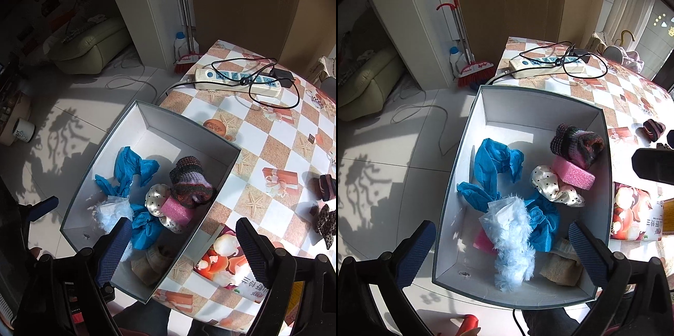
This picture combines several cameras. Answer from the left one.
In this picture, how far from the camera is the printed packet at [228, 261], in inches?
~8.1 in
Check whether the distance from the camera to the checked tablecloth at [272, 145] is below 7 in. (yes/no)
no
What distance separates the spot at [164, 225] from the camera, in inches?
~10.8 in
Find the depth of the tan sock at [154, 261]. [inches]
~9.3 in
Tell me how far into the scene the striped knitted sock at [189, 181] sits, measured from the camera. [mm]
~210 mm
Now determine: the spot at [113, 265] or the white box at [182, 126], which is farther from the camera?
the white box at [182, 126]
